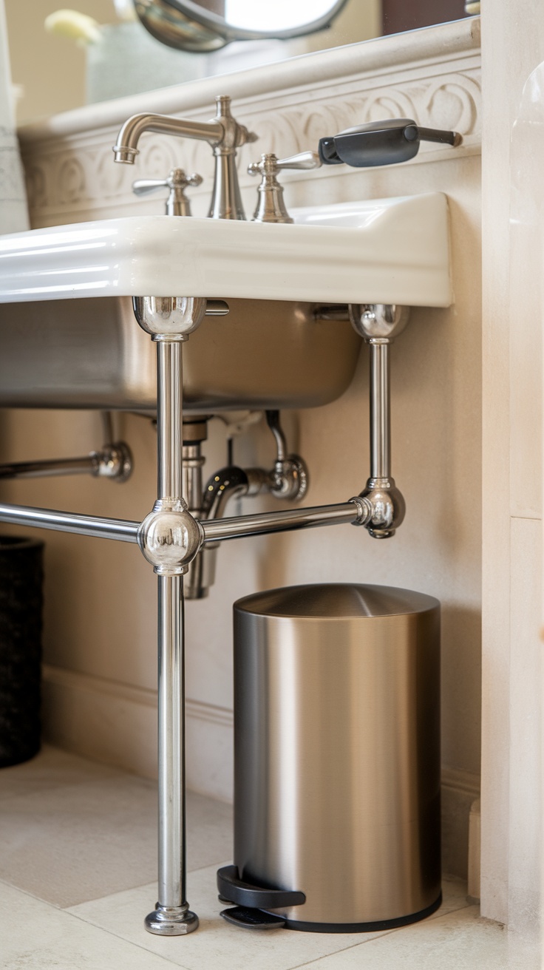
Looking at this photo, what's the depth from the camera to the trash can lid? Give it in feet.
The camera is 4.8 feet from the trash can lid.
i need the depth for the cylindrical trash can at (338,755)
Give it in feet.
Close to 4.7 feet.
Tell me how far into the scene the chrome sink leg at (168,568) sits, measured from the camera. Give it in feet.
Close to 4.5 feet.
